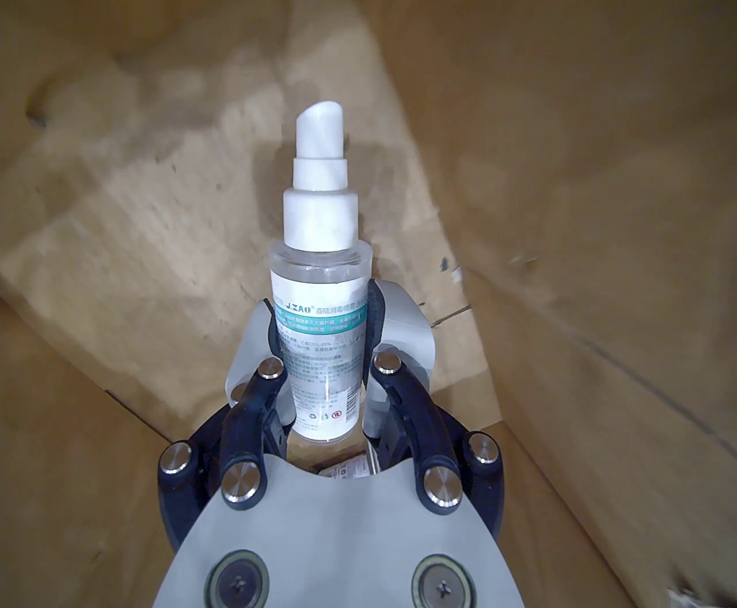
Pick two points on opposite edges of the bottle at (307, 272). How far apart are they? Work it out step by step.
Physical size ≈ 3.4 cm
Edge pixels: (271, 272), (370, 272)
Apparent size = 370 − 271 = 99 px
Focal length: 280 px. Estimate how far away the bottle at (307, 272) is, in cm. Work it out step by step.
Distance = focal length × physical size / apparent size = 280 × 3.4 / 99 = 9.6 cm
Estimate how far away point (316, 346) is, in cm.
10.2
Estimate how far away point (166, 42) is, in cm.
10.0
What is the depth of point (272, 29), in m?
0.10
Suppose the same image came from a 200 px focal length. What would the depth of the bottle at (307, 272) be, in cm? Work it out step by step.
Distance = focal length × physical size / apparent size = 200 × 3.4 / 99 = 6.9 cm
